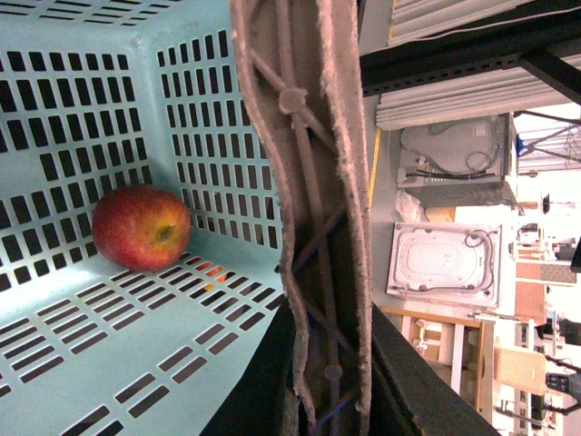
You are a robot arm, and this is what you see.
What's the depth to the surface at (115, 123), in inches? Somewhere near 12.2 in.
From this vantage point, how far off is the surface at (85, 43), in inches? That's 11.0 in.
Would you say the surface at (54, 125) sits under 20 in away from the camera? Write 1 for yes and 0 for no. 1
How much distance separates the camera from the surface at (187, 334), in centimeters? 25.6 cm from the camera.
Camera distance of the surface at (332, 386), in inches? 2.8 in, roughly.
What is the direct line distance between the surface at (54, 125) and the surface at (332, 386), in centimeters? My estimate is 29.4 cm.
